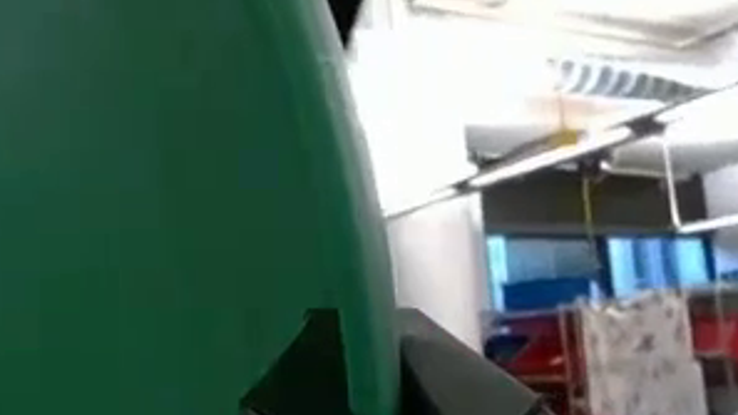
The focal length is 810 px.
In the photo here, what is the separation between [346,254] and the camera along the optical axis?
0.256 ft

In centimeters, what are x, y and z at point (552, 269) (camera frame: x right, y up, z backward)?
(112.5, -38.8, -515.5)

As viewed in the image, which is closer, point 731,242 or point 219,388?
point 219,388

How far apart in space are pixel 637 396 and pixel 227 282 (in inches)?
159.10

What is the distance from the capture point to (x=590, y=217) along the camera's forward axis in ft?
17.337

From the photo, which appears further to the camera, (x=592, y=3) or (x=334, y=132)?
(x=592, y=3)

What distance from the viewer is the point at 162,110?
12.6cm

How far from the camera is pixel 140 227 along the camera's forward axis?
133mm

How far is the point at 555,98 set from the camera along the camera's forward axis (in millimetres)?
4670

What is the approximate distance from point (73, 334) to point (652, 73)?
4.646 meters

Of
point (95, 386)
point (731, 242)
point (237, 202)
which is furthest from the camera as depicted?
point (731, 242)

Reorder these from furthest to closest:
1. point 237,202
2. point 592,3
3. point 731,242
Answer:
point 731,242
point 592,3
point 237,202

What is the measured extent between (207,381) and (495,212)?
5.106 metres

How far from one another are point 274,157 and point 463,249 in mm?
4627

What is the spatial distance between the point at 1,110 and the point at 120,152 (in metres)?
0.029

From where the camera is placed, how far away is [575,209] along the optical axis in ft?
17.354

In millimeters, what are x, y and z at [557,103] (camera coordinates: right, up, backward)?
(1058, 594, -4717)

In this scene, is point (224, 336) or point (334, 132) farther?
point (224, 336)

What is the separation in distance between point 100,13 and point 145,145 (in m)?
0.023

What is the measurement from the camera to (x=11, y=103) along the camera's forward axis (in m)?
0.141

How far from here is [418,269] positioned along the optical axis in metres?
4.625

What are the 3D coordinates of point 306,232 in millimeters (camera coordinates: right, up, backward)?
(-9, -3, -112)

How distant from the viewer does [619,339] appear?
4.019 m
